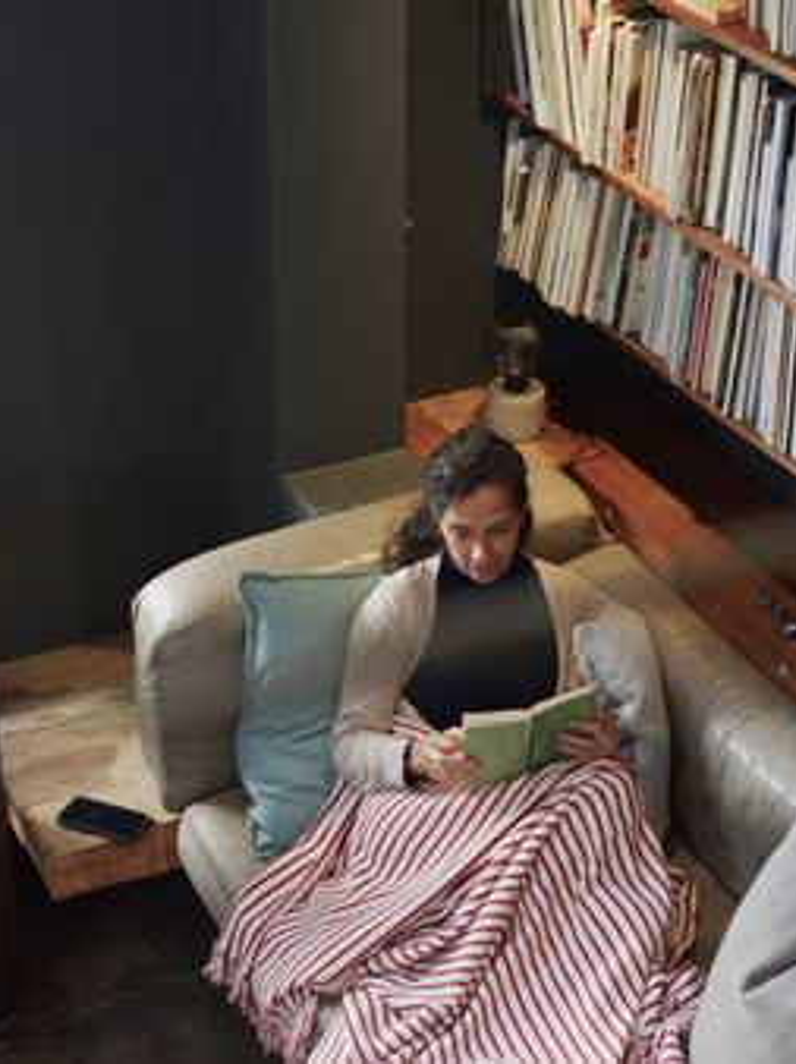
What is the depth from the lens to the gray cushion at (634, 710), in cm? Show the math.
Edge pixels: (597, 608), (668, 825)
Actual size parallel to the image plane ≈ 33.8 cm
Size in the image = √((668 − 597)² + (825 − 608)²) = 228 px
Focal length ≈ 2260 px
Distance from the camera = focal length × actual size / size in the image = 2260 × 33.8 / 228 = 335.0 cm
